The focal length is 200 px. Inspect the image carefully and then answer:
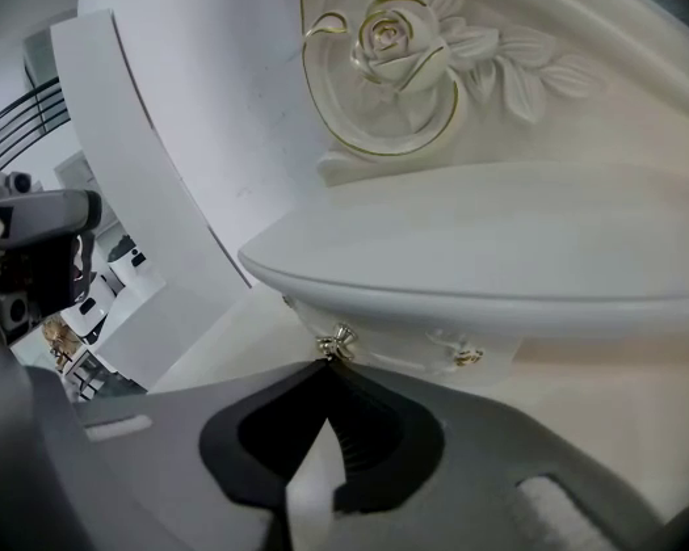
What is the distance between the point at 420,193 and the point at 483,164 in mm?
60

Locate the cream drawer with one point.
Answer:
(404, 337)

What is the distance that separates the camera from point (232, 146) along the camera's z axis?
30.0cm

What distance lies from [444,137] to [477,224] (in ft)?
0.291

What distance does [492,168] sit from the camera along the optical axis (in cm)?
10.6

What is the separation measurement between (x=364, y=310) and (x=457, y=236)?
0.145ft

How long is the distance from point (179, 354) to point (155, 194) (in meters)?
0.606

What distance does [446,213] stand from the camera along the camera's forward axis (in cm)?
8.4

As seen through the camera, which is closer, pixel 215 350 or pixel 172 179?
pixel 215 350

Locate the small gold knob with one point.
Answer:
(331, 345)

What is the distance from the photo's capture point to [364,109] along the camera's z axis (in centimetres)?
12.8

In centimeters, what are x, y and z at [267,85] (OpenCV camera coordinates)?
(-9.8, -25.1, 18.7)

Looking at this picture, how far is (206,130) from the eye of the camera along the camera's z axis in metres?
0.301

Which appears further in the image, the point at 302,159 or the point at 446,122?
the point at 302,159

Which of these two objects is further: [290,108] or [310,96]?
[290,108]

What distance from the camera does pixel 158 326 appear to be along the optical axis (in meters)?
0.540

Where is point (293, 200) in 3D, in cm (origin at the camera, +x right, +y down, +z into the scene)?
(-8.6, -12.9, 31.7)

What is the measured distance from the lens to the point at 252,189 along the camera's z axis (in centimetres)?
35.9

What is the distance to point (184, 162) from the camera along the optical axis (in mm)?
438
